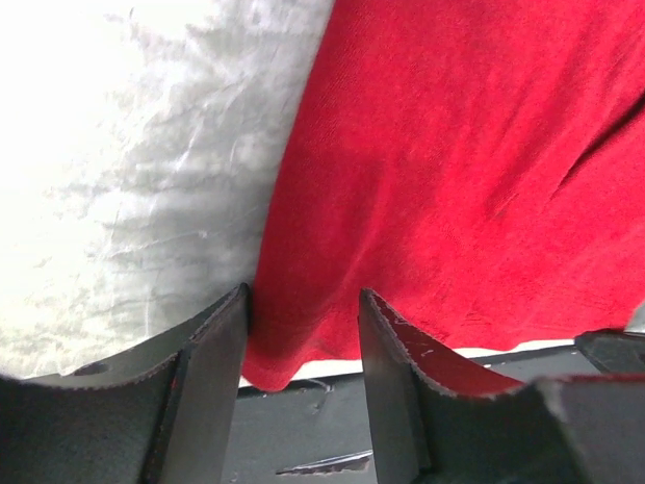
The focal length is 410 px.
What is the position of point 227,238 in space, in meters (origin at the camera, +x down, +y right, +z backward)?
(-0.001, -0.032, -0.135)

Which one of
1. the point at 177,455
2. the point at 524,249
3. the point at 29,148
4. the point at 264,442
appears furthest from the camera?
the point at 264,442

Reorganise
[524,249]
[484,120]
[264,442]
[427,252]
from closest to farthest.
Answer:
[484,120] < [427,252] < [524,249] < [264,442]

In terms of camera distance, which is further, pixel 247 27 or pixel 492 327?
pixel 492 327

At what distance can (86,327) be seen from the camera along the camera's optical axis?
0.136 metres

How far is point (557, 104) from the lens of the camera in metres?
0.143

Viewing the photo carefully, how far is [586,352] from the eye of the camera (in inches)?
10.01

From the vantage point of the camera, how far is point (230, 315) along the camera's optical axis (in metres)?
0.120

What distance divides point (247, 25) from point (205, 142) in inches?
1.27

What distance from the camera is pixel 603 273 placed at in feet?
0.712

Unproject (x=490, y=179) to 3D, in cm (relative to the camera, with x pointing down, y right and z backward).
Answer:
(-2.3, 6.3, -15.4)

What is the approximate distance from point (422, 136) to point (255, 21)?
0.204ft

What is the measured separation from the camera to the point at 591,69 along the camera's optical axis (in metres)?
0.139

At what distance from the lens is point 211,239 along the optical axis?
0.436 feet

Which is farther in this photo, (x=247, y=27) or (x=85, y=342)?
(x=85, y=342)

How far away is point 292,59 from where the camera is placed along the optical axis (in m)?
0.110

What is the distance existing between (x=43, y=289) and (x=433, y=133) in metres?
0.132

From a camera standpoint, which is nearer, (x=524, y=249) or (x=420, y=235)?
(x=420, y=235)

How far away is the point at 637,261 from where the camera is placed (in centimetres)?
22.1

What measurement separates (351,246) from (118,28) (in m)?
0.092

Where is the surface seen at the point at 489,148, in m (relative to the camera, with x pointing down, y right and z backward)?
(-0.033, 0.059, -0.144)

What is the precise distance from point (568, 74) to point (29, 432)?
16.8 cm

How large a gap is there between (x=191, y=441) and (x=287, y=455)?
15.0 centimetres
